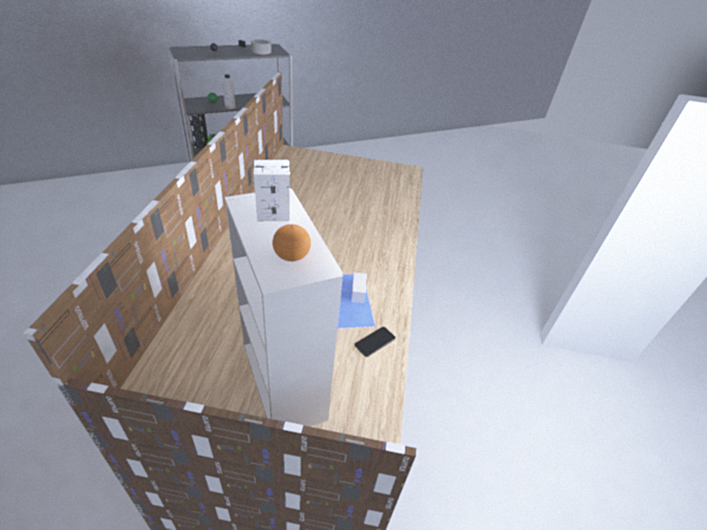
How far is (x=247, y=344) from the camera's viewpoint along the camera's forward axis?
143.4 centimetres

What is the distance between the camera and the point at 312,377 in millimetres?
1089

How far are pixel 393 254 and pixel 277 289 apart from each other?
109.7cm

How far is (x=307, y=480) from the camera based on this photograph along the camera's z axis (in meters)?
1.173

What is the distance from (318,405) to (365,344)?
343 millimetres

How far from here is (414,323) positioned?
2836mm

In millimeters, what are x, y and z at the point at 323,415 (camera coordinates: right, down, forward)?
(-86, 438, 1244)

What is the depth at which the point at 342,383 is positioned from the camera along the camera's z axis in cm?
137.1

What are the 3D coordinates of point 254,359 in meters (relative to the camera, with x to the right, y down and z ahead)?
(-0.324, 0.307, 1.394)

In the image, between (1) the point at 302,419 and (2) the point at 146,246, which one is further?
(2) the point at 146,246

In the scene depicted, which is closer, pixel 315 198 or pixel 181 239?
pixel 181 239

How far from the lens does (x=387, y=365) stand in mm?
1441

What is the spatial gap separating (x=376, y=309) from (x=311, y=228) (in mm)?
700

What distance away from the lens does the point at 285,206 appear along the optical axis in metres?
0.987

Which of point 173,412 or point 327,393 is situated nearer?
point 173,412

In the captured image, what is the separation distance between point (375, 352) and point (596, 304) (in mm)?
1693

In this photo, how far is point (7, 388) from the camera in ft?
7.357
